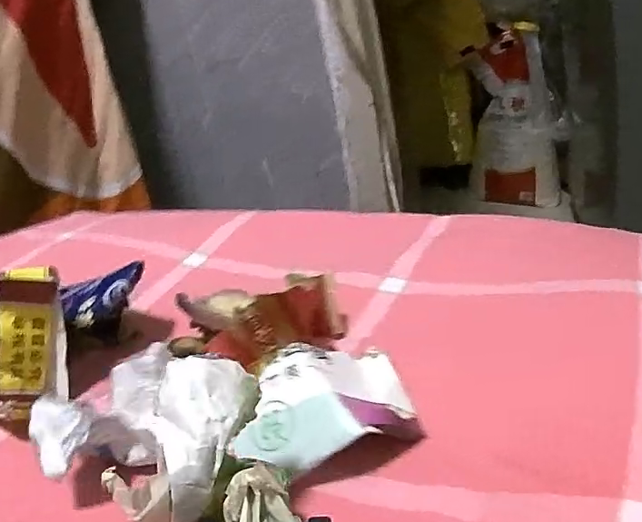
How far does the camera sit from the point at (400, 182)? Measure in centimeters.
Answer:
70.7 cm
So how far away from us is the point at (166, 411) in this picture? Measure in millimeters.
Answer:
116 mm
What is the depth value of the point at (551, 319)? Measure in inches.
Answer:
7.1 in
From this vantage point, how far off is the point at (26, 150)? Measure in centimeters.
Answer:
45.6 cm
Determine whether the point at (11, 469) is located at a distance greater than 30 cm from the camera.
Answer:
no
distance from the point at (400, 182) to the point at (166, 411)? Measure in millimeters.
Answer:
621 mm
